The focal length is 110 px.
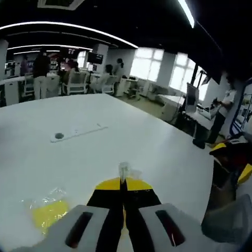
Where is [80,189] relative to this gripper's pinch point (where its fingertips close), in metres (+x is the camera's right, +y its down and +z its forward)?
(-0.115, 0.120, 0.121)

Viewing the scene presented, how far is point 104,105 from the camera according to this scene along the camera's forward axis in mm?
849

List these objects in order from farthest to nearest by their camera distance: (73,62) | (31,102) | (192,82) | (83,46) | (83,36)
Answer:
(83,46), (83,36), (73,62), (192,82), (31,102)

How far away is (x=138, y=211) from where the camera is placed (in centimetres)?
5.0

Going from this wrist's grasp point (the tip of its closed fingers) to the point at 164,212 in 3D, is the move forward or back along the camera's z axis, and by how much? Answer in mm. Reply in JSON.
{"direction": "back", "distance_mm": 77}

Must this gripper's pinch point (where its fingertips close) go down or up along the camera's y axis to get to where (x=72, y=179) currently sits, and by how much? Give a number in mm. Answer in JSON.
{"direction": "down", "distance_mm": 103}

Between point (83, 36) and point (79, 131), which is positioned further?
point (83, 36)

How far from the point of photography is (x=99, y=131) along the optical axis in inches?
20.54

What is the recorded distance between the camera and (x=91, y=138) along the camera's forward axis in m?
0.46

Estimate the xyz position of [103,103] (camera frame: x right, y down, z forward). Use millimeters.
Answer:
(-189, -185, 894)

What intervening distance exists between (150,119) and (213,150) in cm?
61.2

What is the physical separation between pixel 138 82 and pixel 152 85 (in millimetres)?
679

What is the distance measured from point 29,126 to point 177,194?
0.70 m

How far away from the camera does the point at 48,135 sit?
1.291 ft

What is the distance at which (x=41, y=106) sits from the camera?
0.60 meters

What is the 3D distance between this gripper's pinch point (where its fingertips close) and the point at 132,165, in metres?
0.27

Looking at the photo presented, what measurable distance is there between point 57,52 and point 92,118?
241.79 inches

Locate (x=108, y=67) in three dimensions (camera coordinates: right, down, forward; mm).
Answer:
(-461, -1612, 2734)

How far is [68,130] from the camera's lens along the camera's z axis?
46.5cm

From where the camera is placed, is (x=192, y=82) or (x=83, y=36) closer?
(x=192, y=82)

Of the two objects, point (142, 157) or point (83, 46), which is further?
point (83, 46)

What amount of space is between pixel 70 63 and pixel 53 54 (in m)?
3.12

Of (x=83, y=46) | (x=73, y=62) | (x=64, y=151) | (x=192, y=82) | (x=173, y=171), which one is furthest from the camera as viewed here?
(x=83, y=46)

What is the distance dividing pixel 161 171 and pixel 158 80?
5.15 meters

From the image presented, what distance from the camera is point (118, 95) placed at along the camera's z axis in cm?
429.1

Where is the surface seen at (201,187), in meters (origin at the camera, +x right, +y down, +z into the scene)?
(0.300, 0.241, 0.309)

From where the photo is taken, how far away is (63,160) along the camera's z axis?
0.31 m
